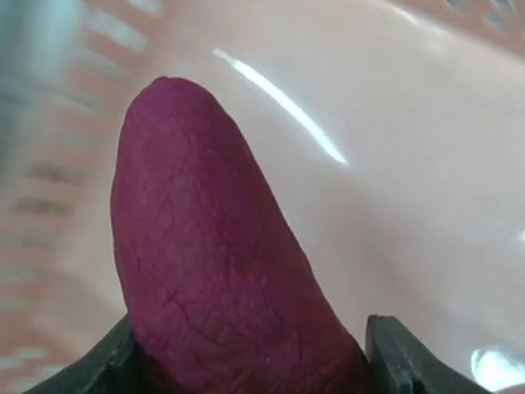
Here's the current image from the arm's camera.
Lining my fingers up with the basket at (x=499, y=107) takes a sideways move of 8.8 cm to the right.
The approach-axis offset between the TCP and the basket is 10.6 cm.
